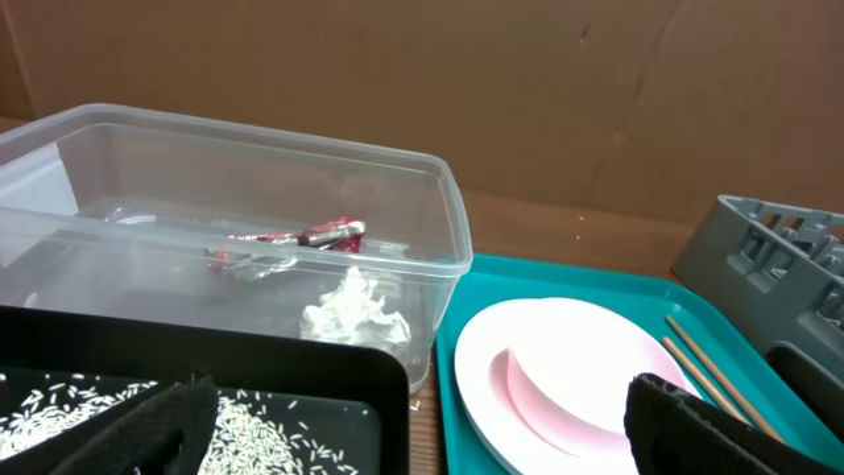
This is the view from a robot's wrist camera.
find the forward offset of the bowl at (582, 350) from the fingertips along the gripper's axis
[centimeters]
Around 19 cm.

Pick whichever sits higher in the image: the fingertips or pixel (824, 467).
The fingertips.

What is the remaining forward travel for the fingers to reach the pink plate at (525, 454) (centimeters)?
Around 11 cm.

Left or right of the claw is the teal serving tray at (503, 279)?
Right.

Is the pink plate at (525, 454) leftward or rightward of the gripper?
Right.

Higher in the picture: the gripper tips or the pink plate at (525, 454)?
The gripper tips.

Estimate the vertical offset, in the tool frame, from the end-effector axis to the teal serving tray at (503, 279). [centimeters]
16 cm down.

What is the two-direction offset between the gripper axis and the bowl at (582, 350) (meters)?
0.12 m right and 0.15 m down.

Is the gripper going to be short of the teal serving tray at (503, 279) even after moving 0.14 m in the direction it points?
Yes.

